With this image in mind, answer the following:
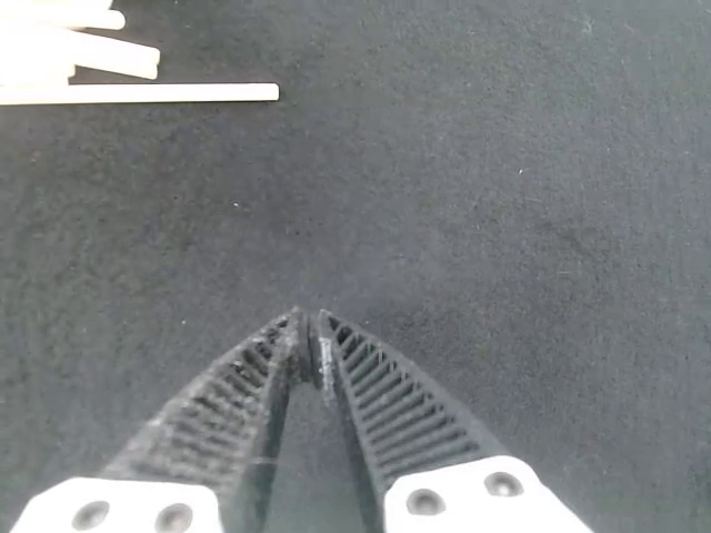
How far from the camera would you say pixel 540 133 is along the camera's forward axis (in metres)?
0.212

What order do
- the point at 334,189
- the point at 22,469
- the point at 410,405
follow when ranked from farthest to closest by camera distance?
1. the point at 334,189
2. the point at 22,469
3. the point at 410,405

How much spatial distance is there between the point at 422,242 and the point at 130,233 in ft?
0.330

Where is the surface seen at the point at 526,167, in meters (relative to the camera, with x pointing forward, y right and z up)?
(0.206, 0.072, 0.038)

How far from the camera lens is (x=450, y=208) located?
0.193 metres

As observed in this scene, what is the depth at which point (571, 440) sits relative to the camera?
0.598ft

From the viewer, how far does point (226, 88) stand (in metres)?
0.182

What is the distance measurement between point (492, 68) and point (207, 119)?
0.121 metres

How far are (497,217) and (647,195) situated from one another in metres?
0.073

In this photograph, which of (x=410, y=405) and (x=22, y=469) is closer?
(x=410, y=405)

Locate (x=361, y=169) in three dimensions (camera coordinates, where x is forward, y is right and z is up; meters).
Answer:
(0.188, 0.005, 0.034)

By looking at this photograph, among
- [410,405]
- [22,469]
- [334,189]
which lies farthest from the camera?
[334,189]

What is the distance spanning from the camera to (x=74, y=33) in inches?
6.66

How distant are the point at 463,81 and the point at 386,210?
0.069m

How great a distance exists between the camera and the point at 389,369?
0.112 meters

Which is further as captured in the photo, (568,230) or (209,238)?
(568,230)

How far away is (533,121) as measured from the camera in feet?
0.697

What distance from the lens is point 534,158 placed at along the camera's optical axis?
0.208 m

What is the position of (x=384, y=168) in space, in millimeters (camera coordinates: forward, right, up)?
(191, 13, 35)

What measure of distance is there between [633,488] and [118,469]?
179 mm

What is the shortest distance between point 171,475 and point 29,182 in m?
0.120

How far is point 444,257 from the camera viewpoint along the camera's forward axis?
7.38 inches

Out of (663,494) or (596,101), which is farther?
(596,101)
